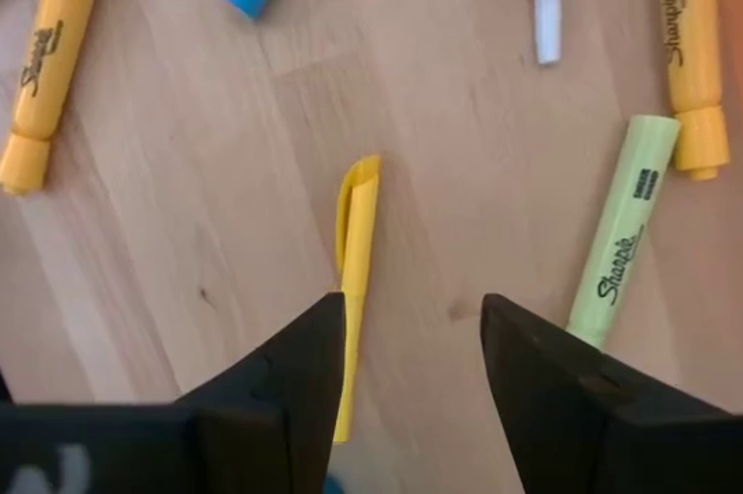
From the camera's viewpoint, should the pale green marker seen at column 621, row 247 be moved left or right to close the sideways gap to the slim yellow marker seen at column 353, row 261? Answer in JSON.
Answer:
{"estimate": "left"}
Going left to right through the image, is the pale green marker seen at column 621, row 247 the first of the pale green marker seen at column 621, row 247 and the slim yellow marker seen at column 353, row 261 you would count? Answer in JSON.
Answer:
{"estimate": "no"}
